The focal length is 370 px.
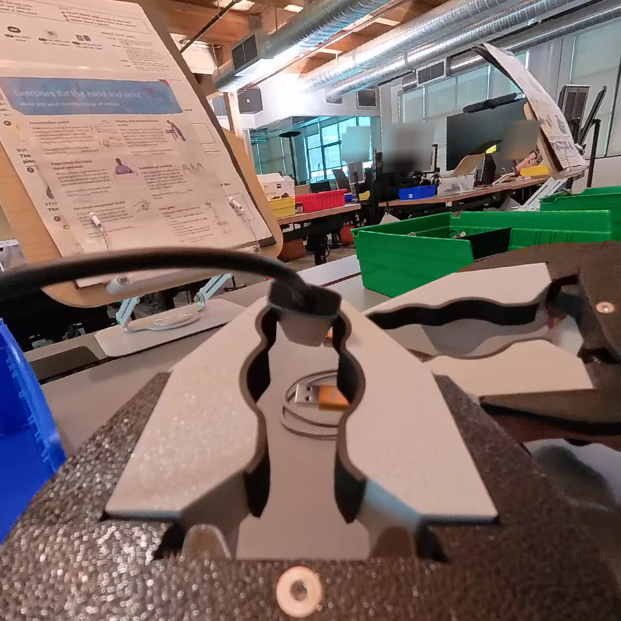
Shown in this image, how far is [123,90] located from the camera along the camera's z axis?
1.735ft

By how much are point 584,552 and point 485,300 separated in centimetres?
13.9

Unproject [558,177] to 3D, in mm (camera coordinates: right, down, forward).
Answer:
(711, -370, 1110)

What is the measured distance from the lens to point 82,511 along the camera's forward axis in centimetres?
6.0

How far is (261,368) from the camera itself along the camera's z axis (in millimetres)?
102

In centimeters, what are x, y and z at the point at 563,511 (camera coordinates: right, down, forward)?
(4.4, 3.6, 6.3)

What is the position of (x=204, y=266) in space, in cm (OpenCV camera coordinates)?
(-2.6, -1.0, 9.1)

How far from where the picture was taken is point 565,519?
0.201ft

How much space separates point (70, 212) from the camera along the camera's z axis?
429 millimetres

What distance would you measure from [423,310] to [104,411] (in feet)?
1.048

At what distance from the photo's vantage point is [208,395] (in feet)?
0.283

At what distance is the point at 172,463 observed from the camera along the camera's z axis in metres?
0.069

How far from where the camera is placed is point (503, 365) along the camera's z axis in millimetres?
157

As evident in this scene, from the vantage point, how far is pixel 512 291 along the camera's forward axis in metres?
0.181
